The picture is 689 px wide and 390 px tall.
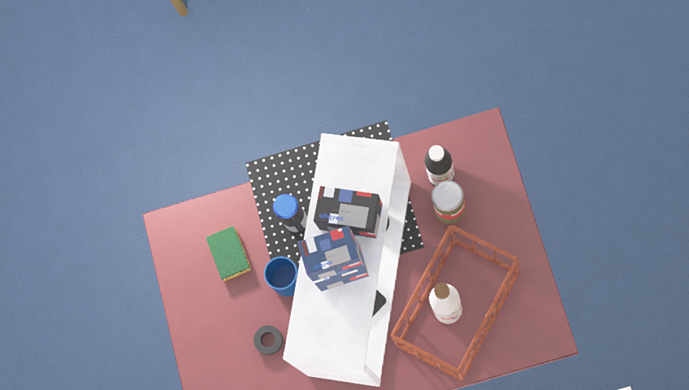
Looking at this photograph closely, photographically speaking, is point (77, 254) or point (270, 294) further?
point (77, 254)

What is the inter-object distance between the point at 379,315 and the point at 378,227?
314 mm

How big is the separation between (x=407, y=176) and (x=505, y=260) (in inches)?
10.81

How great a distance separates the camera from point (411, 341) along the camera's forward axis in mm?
2588

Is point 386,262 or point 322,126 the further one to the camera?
point 322,126

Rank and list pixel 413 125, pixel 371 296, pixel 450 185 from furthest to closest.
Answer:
pixel 413 125, pixel 450 185, pixel 371 296

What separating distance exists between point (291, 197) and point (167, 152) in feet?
3.531

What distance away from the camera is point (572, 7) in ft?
11.476

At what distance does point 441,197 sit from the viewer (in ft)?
8.308

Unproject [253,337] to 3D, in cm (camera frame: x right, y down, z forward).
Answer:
(-19.3, 30.4, 261.6)

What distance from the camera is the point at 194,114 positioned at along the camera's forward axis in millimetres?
3571

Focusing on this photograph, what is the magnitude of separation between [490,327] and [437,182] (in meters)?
0.326

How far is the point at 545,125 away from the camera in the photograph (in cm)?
342.1

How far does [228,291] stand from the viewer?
2669mm

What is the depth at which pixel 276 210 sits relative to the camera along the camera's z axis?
2.559 meters

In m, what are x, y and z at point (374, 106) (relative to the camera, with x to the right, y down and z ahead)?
(0.085, -0.254, 3.503)

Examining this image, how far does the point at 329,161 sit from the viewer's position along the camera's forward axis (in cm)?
240.2
